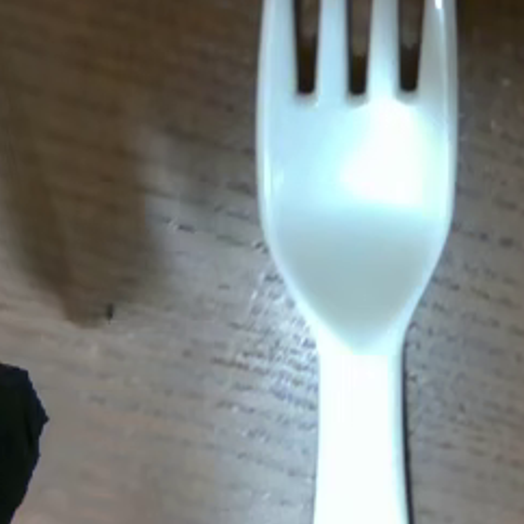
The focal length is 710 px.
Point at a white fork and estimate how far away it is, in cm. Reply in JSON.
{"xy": [356, 148], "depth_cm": 8.7}
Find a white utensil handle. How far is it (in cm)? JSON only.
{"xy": [360, 473], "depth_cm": 12.2}
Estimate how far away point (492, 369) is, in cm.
11.3
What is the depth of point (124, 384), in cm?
11.4
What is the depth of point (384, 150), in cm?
8.8
